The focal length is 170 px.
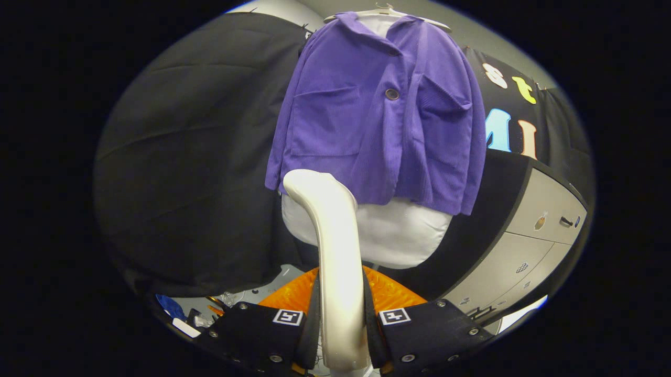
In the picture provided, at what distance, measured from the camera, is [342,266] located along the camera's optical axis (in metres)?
0.103

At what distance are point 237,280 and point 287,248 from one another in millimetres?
452

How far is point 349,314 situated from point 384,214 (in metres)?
0.222

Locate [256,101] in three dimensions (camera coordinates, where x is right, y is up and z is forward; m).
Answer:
(-0.404, 0.514, 0.635)

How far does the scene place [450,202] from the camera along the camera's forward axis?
0.238 m

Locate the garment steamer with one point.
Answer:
(335, 252)

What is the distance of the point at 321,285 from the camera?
9.8 cm

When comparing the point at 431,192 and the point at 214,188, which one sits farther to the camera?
the point at 214,188

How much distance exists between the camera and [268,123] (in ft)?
2.380

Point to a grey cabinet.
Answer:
[534, 235]

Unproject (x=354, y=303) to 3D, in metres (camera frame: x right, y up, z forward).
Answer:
(0.008, -0.075, 0.083)

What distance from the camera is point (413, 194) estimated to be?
0.244 m

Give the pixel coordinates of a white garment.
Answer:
(390, 233)

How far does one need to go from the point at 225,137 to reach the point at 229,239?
592mm

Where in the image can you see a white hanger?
[385, 11]

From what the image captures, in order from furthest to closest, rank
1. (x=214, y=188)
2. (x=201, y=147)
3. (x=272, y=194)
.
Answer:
(x=272, y=194), (x=214, y=188), (x=201, y=147)

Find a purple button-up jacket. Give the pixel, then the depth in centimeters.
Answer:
[377, 120], 23.4 centimeters

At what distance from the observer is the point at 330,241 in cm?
11.5

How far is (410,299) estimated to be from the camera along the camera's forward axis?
0.076 metres

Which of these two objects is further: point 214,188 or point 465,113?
point 214,188

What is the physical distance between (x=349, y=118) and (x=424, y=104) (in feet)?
0.416

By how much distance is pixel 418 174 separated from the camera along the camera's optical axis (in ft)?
0.763
